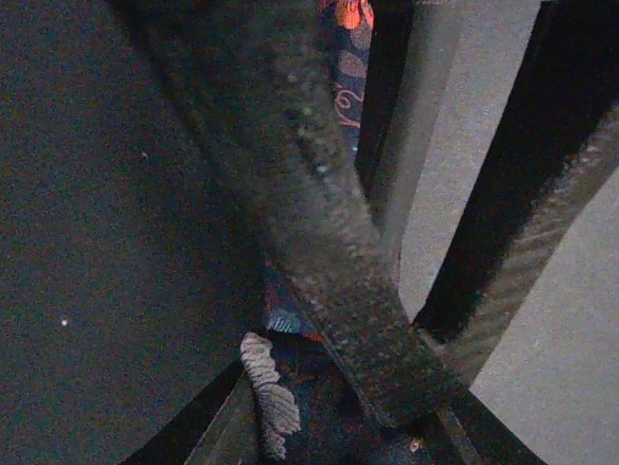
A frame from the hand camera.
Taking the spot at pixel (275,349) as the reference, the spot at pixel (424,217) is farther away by 4.9 cm.
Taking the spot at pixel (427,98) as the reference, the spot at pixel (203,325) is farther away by 4.4 cm.
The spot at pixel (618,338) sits 14.0 cm from the camera.
